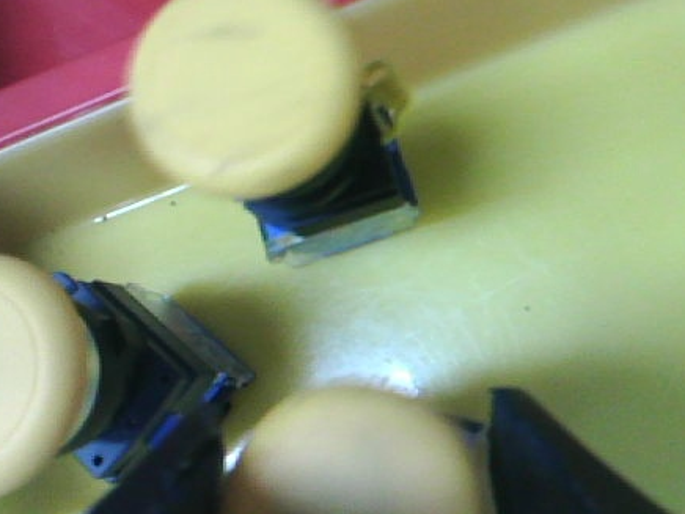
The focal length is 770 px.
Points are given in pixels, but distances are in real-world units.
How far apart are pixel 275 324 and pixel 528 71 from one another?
0.088 meters

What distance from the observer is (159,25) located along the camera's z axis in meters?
0.128

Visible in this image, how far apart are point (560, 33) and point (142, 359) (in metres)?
0.124

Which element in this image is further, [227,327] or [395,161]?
[227,327]

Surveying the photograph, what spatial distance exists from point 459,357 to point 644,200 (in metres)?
0.056

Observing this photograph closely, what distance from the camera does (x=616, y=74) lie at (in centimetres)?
18.6

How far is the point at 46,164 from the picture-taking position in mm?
189

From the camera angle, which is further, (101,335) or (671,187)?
(671,187)

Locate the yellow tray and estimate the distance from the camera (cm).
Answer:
(670, 231), 17.6 cm

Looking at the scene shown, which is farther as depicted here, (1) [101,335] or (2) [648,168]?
(2) [648,168]

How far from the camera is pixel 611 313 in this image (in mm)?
176

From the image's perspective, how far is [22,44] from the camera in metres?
0.223

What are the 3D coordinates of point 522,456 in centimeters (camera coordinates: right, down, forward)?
(2.2, 2.4, 9.5)

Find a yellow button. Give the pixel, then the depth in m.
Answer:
[355,513], 0.093 m

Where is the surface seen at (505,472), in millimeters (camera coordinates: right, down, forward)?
(19, 25, 89)

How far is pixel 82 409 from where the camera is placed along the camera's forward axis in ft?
0.403

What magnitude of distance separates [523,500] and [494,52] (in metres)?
0.133

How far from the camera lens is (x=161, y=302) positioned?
186 millimetres

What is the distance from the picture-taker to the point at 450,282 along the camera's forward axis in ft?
0.609
